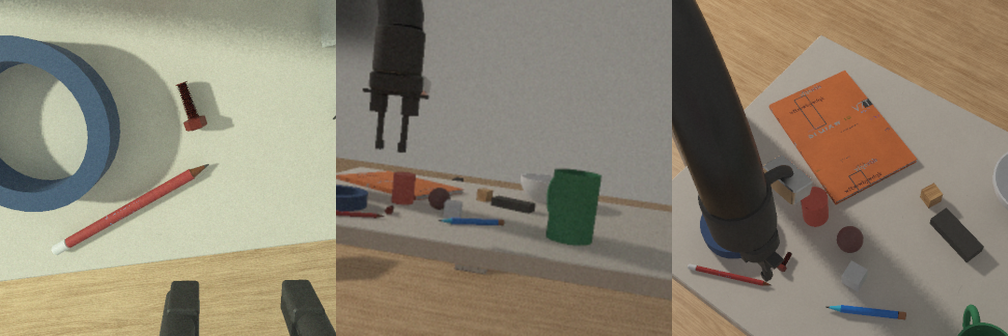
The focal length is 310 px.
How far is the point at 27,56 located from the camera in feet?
0.58

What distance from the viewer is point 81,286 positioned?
1.03m

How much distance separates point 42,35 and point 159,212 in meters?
0.13

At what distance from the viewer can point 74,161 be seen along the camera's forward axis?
21.8 centimetres

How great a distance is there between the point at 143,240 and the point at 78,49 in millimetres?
134

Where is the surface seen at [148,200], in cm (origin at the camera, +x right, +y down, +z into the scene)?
(-1.3, 2.2, 21.2)

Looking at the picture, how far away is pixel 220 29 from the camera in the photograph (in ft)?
0.60

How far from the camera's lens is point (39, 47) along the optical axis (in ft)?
0.57

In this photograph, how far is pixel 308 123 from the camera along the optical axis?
0.19m

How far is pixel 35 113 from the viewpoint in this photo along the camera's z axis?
0.21 metres

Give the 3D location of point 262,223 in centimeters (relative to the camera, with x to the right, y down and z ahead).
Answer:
(6.8, 4.0, 21.7)

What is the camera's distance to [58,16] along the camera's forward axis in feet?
0.63

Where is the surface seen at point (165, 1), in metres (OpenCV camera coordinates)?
(-0.001, -0.097, 0.183)

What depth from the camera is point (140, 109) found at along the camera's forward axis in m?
0.20
